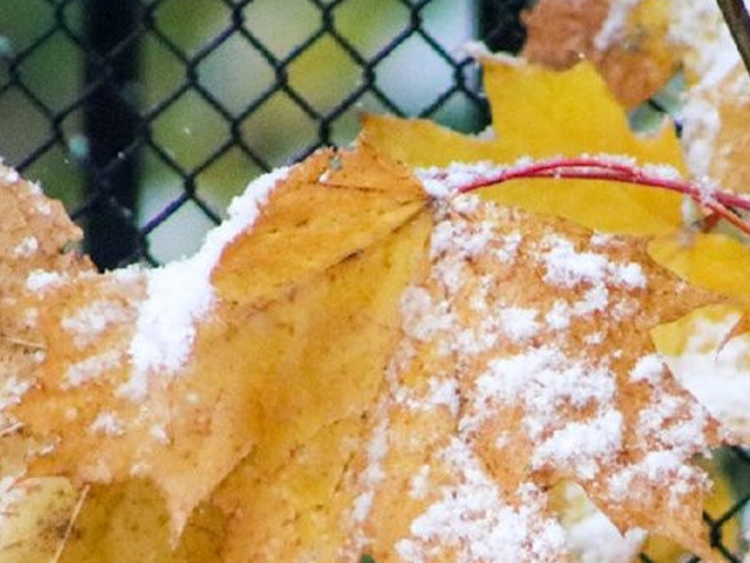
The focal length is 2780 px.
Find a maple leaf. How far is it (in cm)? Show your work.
Position in the image: (388, 415)
Endpoints: (24, 404), (711, 432)
Size in the image = √((711 - 24)² + (432 - 404)²) = 688 px
Real size ≈ 12.2 cm
Depth = focal length × real size / size in the image = 2780 × 12.2 / 688 = 49.3 cm
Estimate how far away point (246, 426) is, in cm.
49.6
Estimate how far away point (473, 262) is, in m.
0.509
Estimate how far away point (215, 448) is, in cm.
49.2
